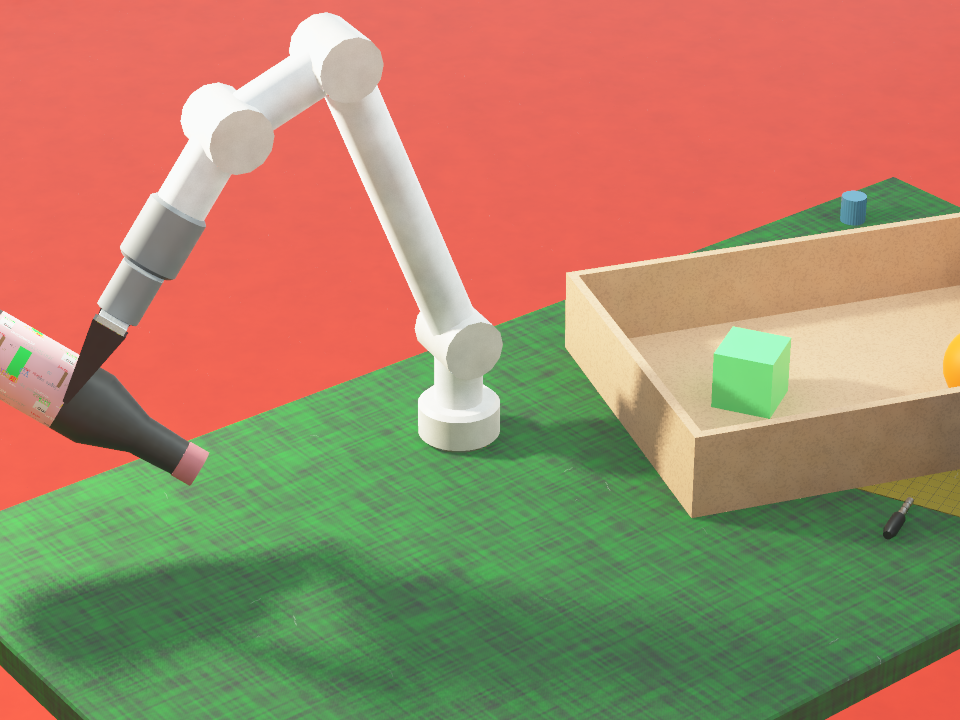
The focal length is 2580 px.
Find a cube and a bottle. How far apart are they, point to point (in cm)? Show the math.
Cube: at (751, 372), depth: about 218.4 cm
Bottle: at (91, 409), depth: about 195.8 cm
Gap across the image: about 52.6 cm
Depth gap = 218.4 - 195.8 = 22.6 cm
Total distance = sqrt(gap across the image^2 + depth gap^2) = sqrt(52.6^2 + 22.6^2) = 57.2 cm
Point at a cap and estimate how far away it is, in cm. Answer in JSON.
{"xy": [853, 208], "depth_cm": 252.4}
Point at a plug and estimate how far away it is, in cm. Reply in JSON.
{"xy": [897, 520], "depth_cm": 204.5}
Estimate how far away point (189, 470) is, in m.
1.985
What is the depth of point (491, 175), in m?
4.116
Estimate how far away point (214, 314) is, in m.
3.706
